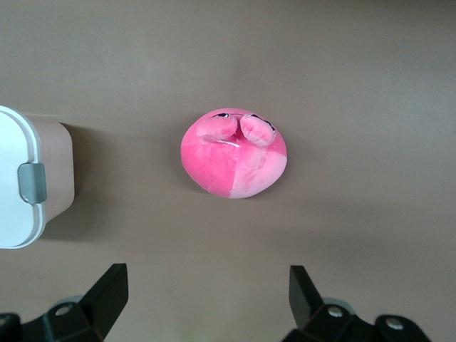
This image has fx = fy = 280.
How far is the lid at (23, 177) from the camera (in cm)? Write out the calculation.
Physical size ≈ 21.5 cm
Edges: (23, 115), (23, 246)
Size in the image = 246 - 115 = 131 px
Distance from the camera = focal length · physical size / size in the image = 280 · 21.5 / 131 = 46.0 cm
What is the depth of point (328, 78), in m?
0.538
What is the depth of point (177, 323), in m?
0.646
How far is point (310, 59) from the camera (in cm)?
53.4
